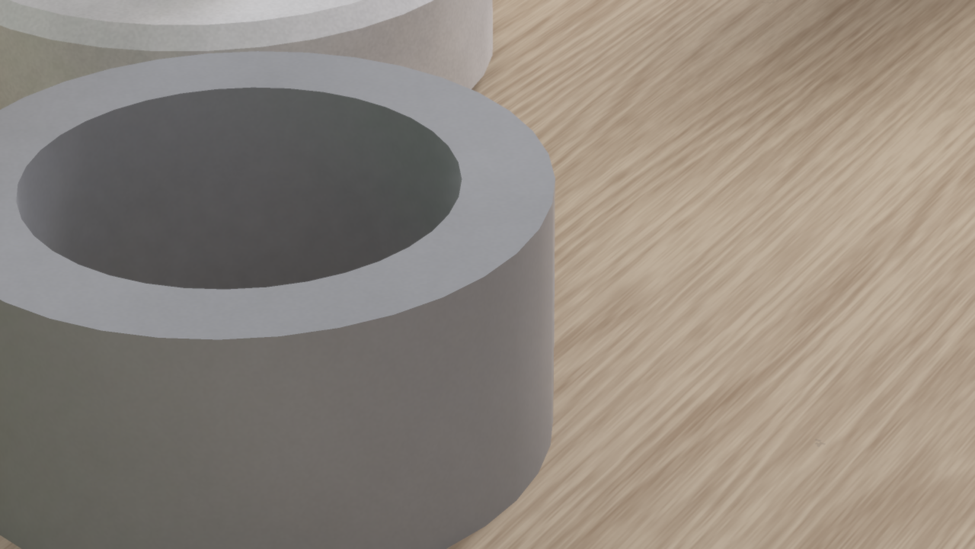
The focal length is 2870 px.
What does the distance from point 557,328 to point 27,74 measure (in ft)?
0.426

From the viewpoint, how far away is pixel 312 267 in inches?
21.33

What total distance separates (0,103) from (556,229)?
12.2 cm

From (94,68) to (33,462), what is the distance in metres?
0.138

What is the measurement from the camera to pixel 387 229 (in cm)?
53.0

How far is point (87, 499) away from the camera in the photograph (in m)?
0.465

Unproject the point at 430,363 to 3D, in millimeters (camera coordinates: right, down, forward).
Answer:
(-9, 14, 460)

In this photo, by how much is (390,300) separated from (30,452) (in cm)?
6.5

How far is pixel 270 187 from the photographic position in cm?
53.5

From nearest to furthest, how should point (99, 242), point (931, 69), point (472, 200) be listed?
point (472, 200)
point (99, 242)
point (931, 69)

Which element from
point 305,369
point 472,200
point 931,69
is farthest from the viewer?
point 931,69

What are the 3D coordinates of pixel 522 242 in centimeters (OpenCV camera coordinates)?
(0.6, -0.5, 47.2)

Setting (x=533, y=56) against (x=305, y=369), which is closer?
(x=305, y=369)

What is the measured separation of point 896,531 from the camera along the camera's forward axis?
48.3cm

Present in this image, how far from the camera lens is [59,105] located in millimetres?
519

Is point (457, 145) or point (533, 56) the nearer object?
point (457, 145)

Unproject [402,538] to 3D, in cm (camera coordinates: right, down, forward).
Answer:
(-1.4, 4.3, 47.2)

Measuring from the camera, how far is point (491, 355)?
0.471 meters

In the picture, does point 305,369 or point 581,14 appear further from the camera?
point 581,14

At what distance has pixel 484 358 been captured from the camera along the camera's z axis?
1.540 ft

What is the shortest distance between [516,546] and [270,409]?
0.054 meters

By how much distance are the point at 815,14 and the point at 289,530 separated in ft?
0.845

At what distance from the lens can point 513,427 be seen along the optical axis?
0.484 meters
